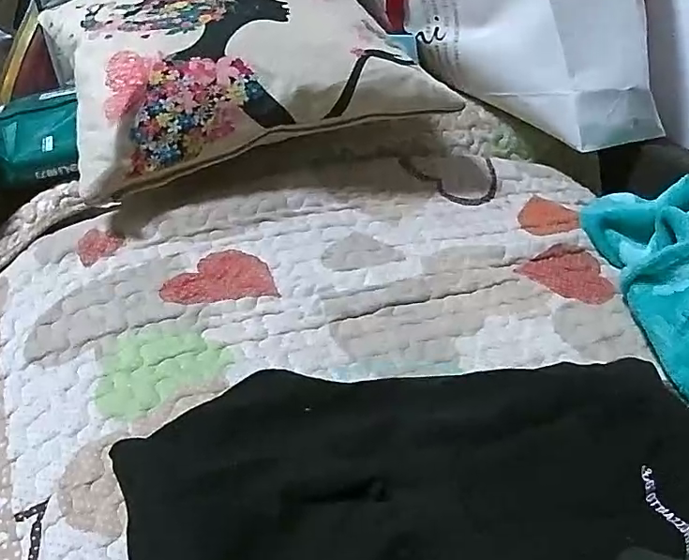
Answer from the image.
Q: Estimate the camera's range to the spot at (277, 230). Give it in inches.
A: 21.1 inches
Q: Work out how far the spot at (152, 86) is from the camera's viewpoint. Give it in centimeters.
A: 49.4 centimeters
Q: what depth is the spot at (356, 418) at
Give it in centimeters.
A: 33.5 centimeters
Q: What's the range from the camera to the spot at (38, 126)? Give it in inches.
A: 22.2 inches
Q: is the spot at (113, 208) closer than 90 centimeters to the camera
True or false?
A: true
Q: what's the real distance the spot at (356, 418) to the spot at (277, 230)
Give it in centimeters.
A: 24.9 centimeters
